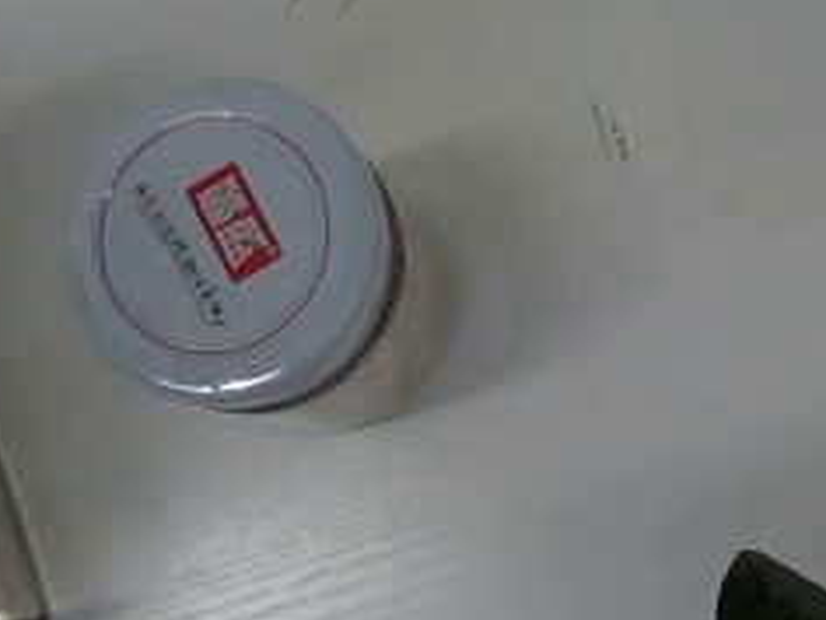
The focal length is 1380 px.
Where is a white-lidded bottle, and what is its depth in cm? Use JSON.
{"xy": [253, 274], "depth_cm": 25.1}
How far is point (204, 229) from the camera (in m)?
0.253
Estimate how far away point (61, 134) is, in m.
0.364
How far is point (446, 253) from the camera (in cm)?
34.1
